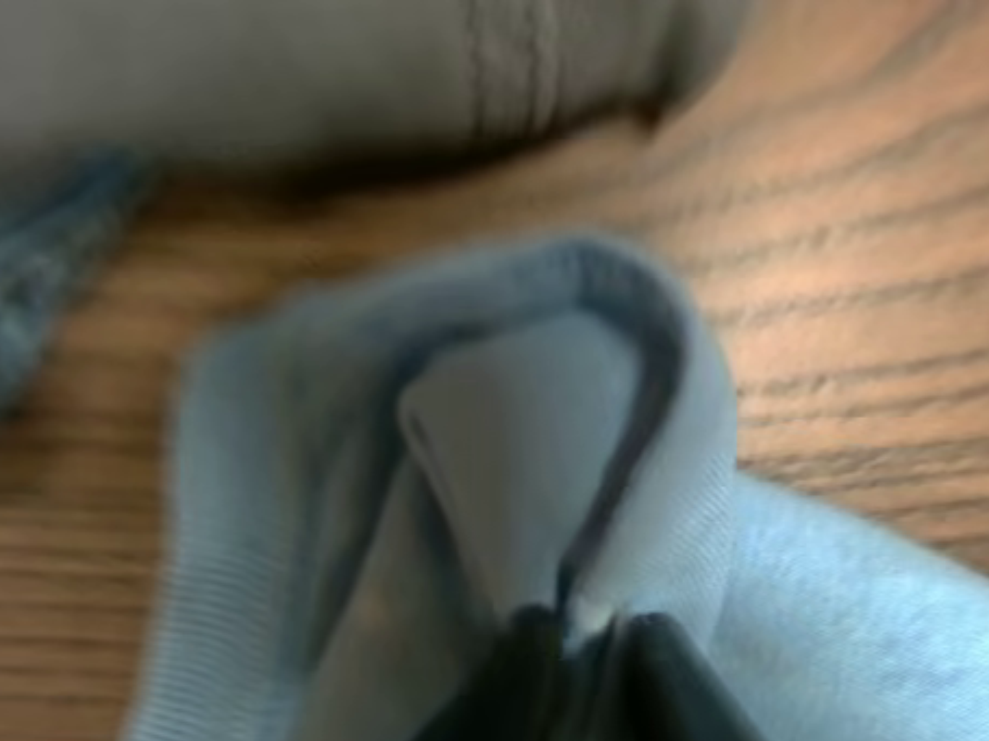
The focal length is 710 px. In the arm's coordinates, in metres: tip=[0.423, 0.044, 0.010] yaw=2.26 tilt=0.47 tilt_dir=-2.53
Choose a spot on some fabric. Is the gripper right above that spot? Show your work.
Fabric: pixel (455, 446)
Where the gripper would land: (592, 628)
Offset right in the image ≈ -0.020 m
Offset up in the image ≈ 0.026 m
Image right, in the arm's axes = (cos(yaw), sin(yaw)) = (cos(2.26), sin(2.26)) = (-0.636, 0.772)
Image up, in the arm's axes = (-sin(yaw), cos(yaw)) = (-0.772, -0.636)
Move = offset right × image right + offset up × image up = -0.020 × (-0.636, 0.772) + 0.026 × (-0.772, -0.636) = (-0.007, -0.032) m
Target = tip + move = (0.423, 0.044) + (-0.007, -0.032) = (0.416, 0.012) m
Distance to move = √((-0.007)² + (-0.032)²) = 0.033 m
Lined up (within 0.02 m)? 0.033 ≥ 0.02, so no
